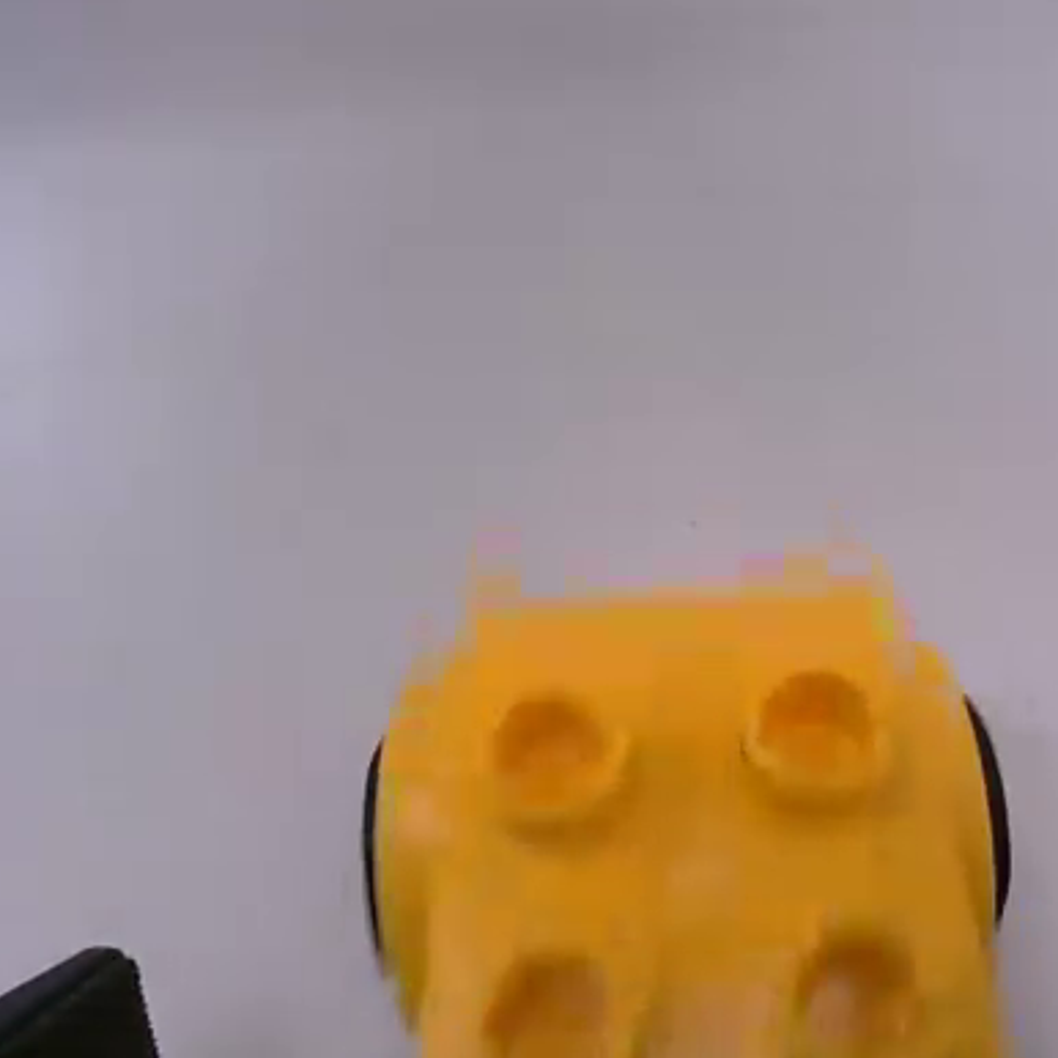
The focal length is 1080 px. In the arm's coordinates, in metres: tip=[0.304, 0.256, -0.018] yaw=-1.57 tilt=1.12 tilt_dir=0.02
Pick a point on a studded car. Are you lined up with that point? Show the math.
Studded car: pixel (692, 900)
Where the gripper would land if it went straight down: (663, 1004)
Gap right in the image ≈ 0.002 m
Gap up in the image ≈ -0.003 m
Image right, in the arm's axes = (cos(yaw), sin(yaw)) = (cos(-1.57), sin(-1.57)) = (0.001, -1.000)
Image up, in the arm's axes = (-sin(yaw), cos(yaw)) = (1.000, 0.001)
Move = gap right × image right + gap up × image up = 0.002 × (0.001, -1.000) + (-0.003) × (1.000, 0.001) = (-0.003, -0.002) m
Target = tip + move = (0.304, 0.256) + (-0.003, -0.002) = (0.301, 0.254) m
Distance to move = √((-0.003)² + (-0.002)²) = 0.004 m
Lined up (within 0.02 m)? 0.004 < 0.02, so yes
